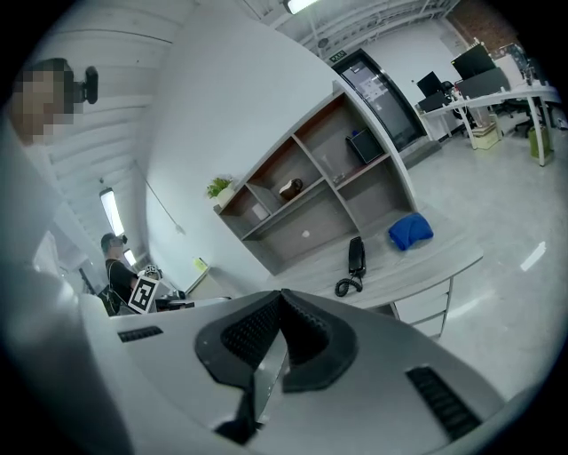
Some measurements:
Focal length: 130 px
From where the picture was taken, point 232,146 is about 0.717 meters away.
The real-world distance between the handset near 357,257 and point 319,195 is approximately 0.368 meters.
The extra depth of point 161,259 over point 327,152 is 2.018 meters.
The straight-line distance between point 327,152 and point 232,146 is 0.563 meters.
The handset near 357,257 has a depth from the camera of 0.437 meters.
